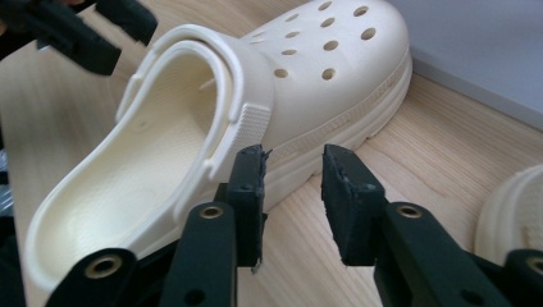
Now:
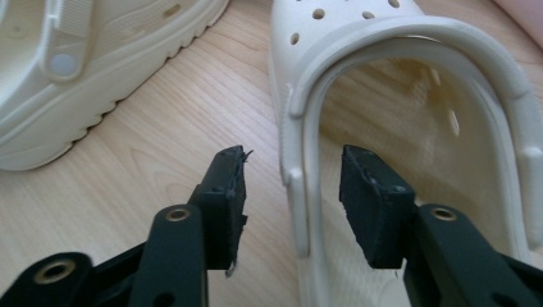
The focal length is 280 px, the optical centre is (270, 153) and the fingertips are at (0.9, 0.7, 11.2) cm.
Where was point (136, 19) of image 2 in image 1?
[299, 141]
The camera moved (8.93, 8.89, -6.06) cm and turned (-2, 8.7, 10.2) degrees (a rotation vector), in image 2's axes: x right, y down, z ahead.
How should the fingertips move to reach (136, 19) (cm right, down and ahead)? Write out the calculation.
Match in image 1: (299, 141)
Lens distortion: small
With the camera's turn undone = (299, 141) rotated by (2, -8.7, -10.2) degrees = (253, 130)
Disparity in x = 253 - 136 = 117 px
Pixels from centre = 253 - 270 = -17 px
Depth = (focal length * move right - pixels from centre * move ahead) / disparity = (280 * 8.93 - (-17) * (-6.06)) / 117 = (2500.4 - 103.02) / 117 = 2397.38 / 117 = 20.5 cm
Right of the camera ≈ -10.0 cm
Down from the camera ≈ -9.9 cm
Offset = (right, down, depth) - fingertips = (-10.0, -9.9, 20.5) - (0.9, 0.7, 11.2) = (-10.9, -10.6, 9.3) cm
Between the fingers? no
